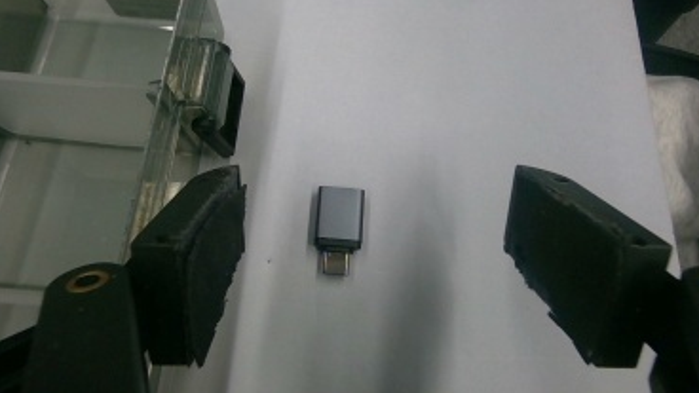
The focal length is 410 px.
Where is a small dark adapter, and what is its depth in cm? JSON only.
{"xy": [340, 200], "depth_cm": 12.7}
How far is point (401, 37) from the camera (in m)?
0.155
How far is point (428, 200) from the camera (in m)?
0.136
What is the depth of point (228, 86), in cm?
11.9
